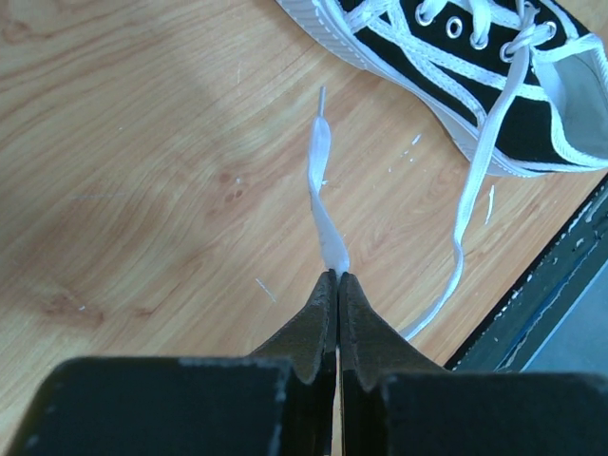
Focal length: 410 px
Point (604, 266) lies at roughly 477 millimeters from the camera.
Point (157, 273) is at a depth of 208 millimeters.
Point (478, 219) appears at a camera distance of 320 millimeters.
